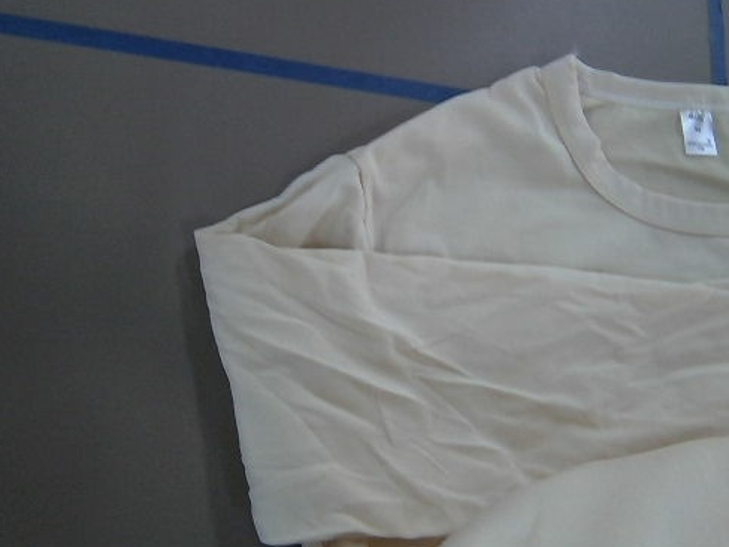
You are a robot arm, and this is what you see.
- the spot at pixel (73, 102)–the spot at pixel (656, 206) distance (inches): 11.3
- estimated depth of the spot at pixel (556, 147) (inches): 13.4
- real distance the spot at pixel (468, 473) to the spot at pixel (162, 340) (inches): 5.9
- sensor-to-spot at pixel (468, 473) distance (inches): 12.3
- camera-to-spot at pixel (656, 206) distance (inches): 13.6
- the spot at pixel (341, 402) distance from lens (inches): 12.3
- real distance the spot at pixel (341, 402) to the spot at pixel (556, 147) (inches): 6.4
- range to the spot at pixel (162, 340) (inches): 12.4
